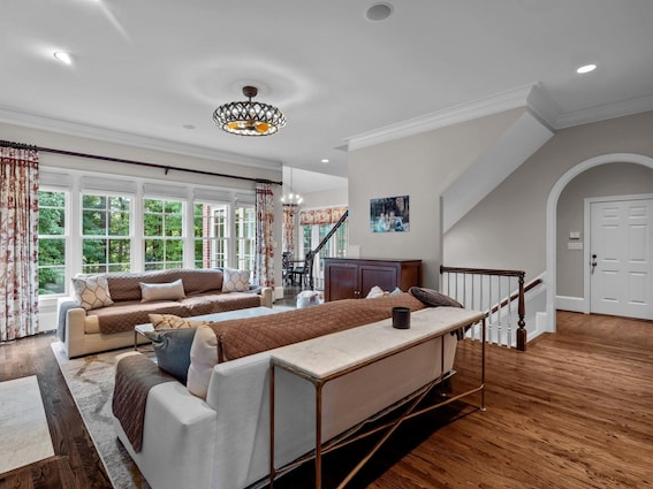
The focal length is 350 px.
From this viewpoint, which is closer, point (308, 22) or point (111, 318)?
point (308, 22)

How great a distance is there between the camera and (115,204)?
17.1 ft

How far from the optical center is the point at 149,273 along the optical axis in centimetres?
482

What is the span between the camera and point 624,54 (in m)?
3.19

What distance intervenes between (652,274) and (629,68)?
3451 millimetres

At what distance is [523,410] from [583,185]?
4.85 meters

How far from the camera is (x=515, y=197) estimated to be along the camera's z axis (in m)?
5.50

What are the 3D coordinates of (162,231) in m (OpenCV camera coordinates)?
(-2.74, -0.21, 5.67)

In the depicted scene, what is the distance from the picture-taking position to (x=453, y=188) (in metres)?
4.70

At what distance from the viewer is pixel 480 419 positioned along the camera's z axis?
246cm

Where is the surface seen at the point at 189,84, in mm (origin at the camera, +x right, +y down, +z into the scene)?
(-1422, -1654, 3522)

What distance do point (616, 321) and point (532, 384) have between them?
11.4 ft

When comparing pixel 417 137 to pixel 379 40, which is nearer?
pixel 379 40

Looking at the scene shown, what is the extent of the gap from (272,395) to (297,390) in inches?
8.3

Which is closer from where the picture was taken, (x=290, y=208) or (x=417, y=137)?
(x=417, y=137)

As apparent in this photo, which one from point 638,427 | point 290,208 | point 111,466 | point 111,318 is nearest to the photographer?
point 111,466

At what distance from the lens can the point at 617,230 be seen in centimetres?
564

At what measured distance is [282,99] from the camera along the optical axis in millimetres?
3946

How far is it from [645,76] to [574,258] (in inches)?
127

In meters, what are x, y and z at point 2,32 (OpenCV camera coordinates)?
(-2.53, -1.65, 2.59)

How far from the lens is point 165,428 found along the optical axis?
1459 millimetres

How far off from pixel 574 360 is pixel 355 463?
2.95 meters

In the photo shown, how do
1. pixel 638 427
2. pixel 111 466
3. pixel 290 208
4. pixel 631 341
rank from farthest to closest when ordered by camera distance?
pixel 290 208
pixel 631 341
pixel 638 427
pixel 111 466
